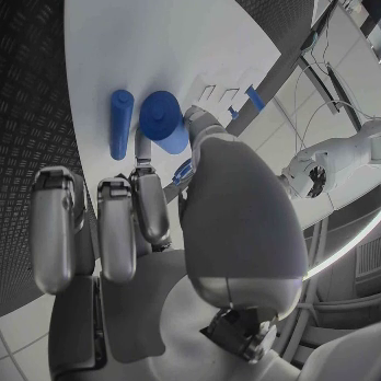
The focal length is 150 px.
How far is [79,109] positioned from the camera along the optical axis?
62 millimetres

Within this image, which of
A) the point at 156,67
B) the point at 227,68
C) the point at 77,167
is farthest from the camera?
the point at 227,68

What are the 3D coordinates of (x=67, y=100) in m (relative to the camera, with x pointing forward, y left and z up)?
(0.056, 0.068, 0.038)

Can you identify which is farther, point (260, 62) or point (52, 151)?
point (260, 62)

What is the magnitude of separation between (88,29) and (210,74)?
0.401 ft

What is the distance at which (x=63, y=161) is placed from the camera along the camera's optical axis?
0.277 ft

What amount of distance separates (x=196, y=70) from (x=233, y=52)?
0.055 metres

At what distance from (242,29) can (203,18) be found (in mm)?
62

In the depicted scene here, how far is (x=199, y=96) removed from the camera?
12.9 cm

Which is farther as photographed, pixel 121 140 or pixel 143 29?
pixel 121 140

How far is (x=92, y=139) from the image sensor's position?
88mm

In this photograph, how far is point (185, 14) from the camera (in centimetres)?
6.2

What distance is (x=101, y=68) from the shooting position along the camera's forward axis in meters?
0.055

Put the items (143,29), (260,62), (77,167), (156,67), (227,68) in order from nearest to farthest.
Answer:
(143,29) → (156,67) → (77,167) → (227,68) → (260,62)

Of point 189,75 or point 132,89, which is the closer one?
point 132,89

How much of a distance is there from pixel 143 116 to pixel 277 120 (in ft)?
5.501

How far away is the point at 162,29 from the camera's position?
0.061 m

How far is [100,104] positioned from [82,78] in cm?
2.1

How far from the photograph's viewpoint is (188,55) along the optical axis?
9.2 centimetres

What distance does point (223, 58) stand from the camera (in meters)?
0.124

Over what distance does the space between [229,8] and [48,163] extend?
0.548 feet

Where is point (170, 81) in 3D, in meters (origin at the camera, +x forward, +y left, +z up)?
(0.102, 0.015, 0.069)

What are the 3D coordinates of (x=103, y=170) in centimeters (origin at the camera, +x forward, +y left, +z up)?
(12.8, 8.5, 1.4)
